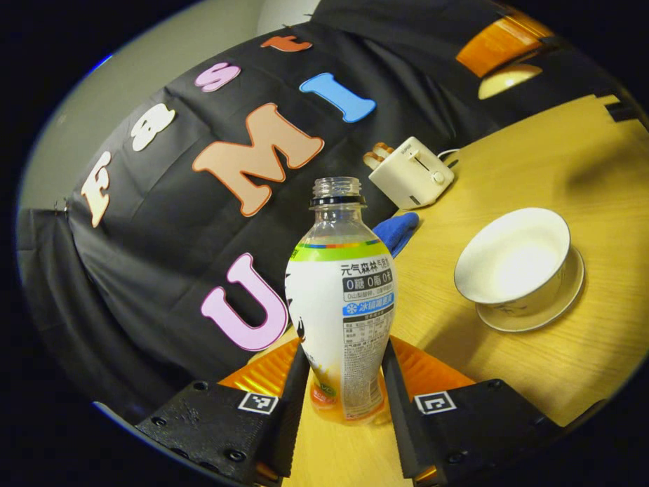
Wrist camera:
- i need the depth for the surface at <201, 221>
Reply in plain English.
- Looks like 24.9 inches.
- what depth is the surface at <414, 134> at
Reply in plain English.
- It's 24.9 inches away.
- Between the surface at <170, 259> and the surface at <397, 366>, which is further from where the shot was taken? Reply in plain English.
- The surface at <170, 259> is deeper.
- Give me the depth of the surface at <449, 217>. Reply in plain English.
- That's 13.6 inches.
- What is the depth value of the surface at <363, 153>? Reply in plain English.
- It's about 26.5 inches away.
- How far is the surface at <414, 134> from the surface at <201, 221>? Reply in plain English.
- It comes to 30.3 inches.
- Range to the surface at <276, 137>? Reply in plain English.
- Around 25.0 inches.
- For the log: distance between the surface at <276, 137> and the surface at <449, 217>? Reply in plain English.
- Just about 23.0 inches.
